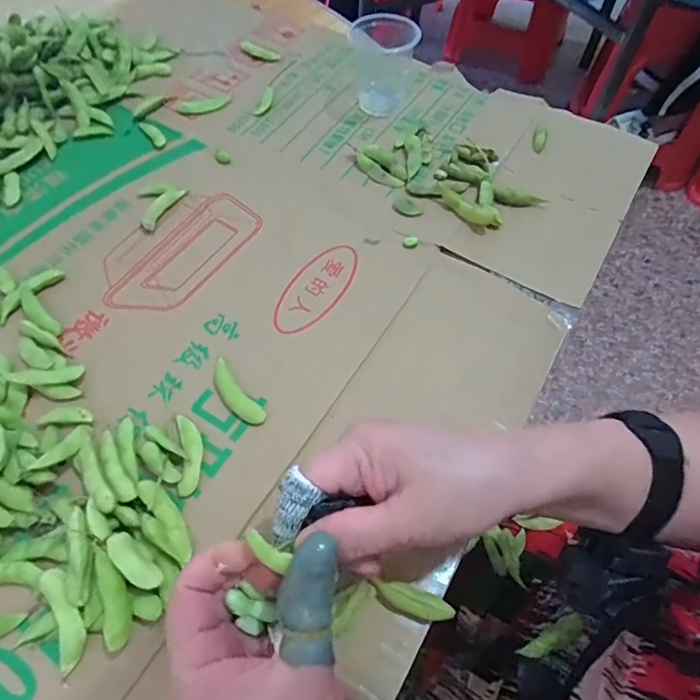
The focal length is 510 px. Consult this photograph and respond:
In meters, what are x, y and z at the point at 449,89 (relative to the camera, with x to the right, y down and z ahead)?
(0.103, -0.269, 0.521)

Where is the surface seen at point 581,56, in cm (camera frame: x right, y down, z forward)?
(74.0, -93.9, 161.4)

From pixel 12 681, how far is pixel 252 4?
67.2 cm

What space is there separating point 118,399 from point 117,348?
41 millimetres

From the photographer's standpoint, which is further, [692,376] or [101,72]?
[692,376]

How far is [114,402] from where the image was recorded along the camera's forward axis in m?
0.341

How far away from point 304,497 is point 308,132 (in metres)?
0.372

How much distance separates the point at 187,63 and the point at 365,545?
52.8cm

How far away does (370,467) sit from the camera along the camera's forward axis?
23.5 centimetres

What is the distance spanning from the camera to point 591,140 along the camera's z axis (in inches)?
19.92

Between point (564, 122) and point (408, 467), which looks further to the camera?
point (564, 122)

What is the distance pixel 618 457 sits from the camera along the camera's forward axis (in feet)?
0.850

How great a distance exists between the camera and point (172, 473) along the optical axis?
12.17 inches

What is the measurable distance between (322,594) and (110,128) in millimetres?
470

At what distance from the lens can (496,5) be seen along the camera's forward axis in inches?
65.85

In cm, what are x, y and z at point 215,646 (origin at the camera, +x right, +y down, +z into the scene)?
(-5.8, 12.7, 21.7)

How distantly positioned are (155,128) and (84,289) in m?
0.191

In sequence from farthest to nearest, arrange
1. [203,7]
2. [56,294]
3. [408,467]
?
[203,7]
[56,294]
[408,467]

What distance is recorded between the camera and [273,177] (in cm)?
45.3

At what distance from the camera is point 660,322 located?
122.0 centimetres

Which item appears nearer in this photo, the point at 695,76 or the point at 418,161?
the point at 418,161

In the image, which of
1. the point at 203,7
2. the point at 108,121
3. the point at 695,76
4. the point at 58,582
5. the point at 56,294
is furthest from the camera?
the point at 695,76

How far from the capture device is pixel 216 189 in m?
0.448
